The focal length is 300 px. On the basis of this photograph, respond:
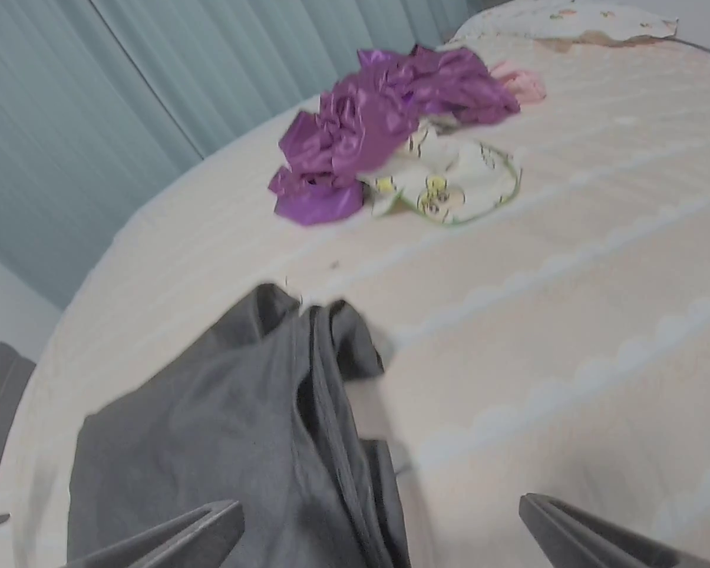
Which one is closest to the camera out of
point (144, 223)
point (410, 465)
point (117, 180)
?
point (410, 465)

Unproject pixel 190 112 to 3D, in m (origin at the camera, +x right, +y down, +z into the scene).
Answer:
(-0.796, -0.865, 1.348)

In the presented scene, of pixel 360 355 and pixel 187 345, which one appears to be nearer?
pixel 360 355

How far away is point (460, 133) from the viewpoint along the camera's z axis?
36.8 cm

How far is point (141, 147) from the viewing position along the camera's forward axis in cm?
137.8

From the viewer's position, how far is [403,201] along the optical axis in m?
0.30

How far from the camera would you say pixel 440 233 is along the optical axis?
24.4cm

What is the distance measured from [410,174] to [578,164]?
6.34 inches

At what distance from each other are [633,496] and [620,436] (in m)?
0.03

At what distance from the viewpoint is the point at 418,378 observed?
0.527 ft

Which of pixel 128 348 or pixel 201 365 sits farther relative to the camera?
pixel 128 348

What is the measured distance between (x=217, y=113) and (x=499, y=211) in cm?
159.6

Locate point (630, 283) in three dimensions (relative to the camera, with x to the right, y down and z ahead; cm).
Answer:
(16.5, -0.9, 14.5)

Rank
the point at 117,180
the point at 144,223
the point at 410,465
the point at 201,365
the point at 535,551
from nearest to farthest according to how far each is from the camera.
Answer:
the point at 535,551 < the point at 410,465 < the point at 201,365 < the point at 144,223 < the point at 117,180

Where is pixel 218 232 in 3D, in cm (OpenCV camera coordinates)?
(-20.9, -8.5, 46.1)

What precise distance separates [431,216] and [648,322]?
0.18 metres

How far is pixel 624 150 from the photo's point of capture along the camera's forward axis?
0.769ft

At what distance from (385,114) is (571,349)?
0.23 m

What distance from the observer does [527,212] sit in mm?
224

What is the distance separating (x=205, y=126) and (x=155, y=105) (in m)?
0.28

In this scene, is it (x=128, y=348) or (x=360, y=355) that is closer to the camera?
(x=360, y=355)

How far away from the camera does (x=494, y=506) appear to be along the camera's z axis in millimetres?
100

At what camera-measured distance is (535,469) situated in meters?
0.10
